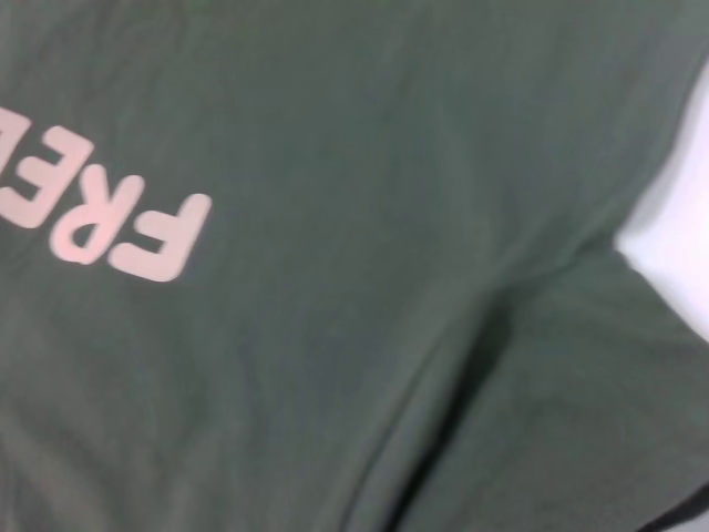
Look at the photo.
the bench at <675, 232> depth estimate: 27.7 cm
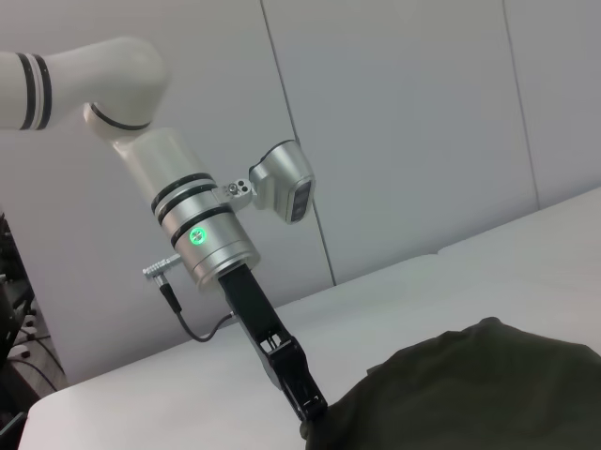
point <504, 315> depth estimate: 61.0 cm
